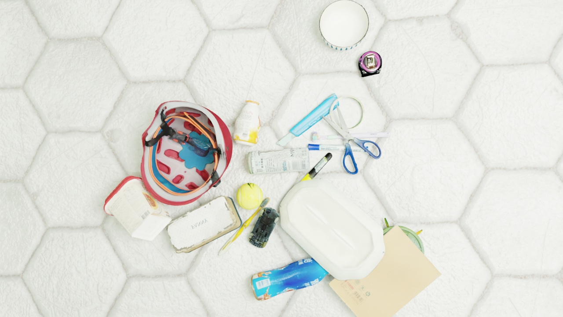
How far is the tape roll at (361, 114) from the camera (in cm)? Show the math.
Opposite edges: (330, 112), (364, 112)
Real span ≈ 8.3 cm
Span in pixels = 364 - 330 = 34 px
Focal length ≈ 400 px
Distance = focal length * real span / span in pixels = 400 * 8.3 / 34 = 97.6 cm
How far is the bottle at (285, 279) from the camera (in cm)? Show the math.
Opposite edges: (252, 289), (323, 268)
Real span ≈ 17.6 cm
Span in pixels = sqrt((323 - 252)^2 + (289 - 268)^2) = 74 px
Distance = focal length * real span / span in pixels = 400 * 17.6 / 74 = 95.1 cm
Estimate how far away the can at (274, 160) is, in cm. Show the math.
Opposite edges: (247, 163), (309, 159)
Real span ≈ 14.9 cm
Span in pixels = sqrt((309 - 247)^2 + (163 - 159)^2) = 62 px
Distance = focal length * real span / span in pixels = 400 * 14.9 / 62 = 96.1 cm
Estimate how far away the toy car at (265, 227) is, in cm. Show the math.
Opposite edges: (272, 208), (254, 246)
Real span ≈ 10.2 cm
Span in pixels = sqrt((272 - 254)^2 + (246 - 208)^2) = 42 px
Distance = focal length * real span / span in pixels = 400 * 10.2 / 42 = 97.1 cm
